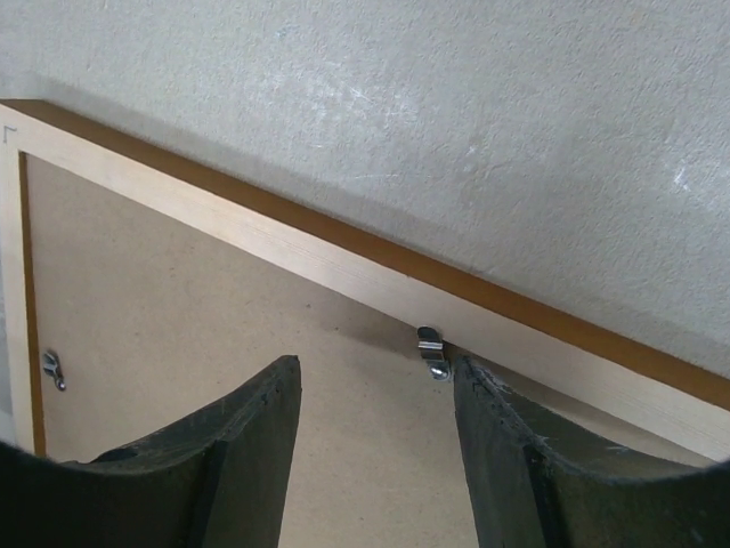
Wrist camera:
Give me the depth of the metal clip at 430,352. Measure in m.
0.154

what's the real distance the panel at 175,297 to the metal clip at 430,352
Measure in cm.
10.7

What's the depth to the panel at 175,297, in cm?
19.9

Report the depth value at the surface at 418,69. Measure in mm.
143

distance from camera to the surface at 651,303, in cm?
13.6

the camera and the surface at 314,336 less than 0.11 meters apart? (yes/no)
no

